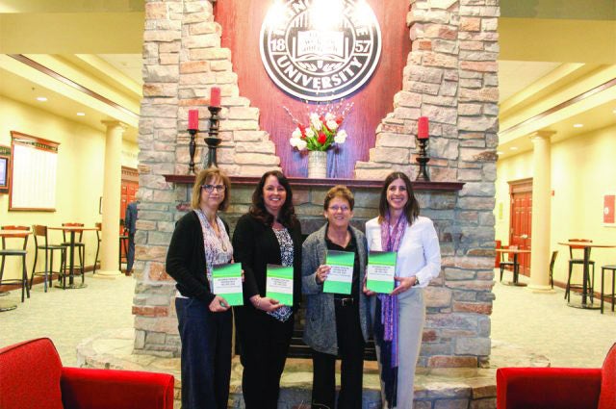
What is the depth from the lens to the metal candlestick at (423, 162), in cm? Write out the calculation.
Opposite edges: (422, 138), (422, 181)
True span parallel to the image plane ≈ 31.3 cm
Span in the image = 181 - 138 = 43 px
Focal length ≈ 450 px
Distance from the camera = focal length × true span / span in the image = 450 × 31.3 / 43 = 327.6 cm
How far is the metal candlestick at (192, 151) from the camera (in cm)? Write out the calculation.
Opposite edges: (192, 129), (192, 174)
True span parallel to the image plane ≈ 33.2 cm
Span in the image = 174 - 129 = 45 px
Distance from the camera = focal length × true span / span in the image = 450 × 33.2 / 45 = 332.0 cm
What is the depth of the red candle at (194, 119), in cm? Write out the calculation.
Opposite edges: (193, 109), (193, 130)
True span parallel to the image plane ≈ 15.1 cm
Span in the image = 130 - 109 = 21 px
Distance from the camera = focal length × true span / span in the image = 450 × 15.1 / 21 = 323.6 cm
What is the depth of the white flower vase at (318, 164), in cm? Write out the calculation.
Opposite edges: (317, 150), (317, 178)
True span parallel to the image plane ≈ 20.8 cm
Span in the image = 178 - 150 = 28 px
Distance from the camera = focal length × true span / span in the image = 450 × 20.8 / 28 = 334.3 cm
